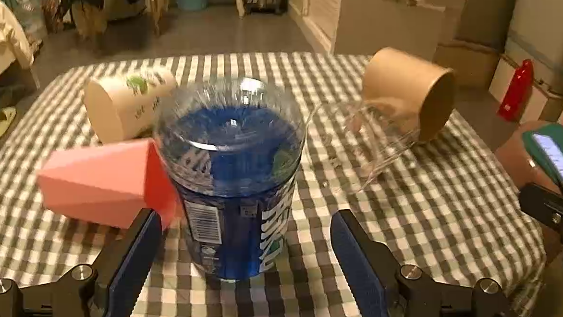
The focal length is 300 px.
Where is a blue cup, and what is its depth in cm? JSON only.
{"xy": [232, 178], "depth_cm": 11.8}
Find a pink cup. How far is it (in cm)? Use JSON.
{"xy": [102, 182], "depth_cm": 16.8}
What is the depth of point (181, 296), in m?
0.16
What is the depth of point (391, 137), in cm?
28.2
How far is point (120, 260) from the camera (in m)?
0.08
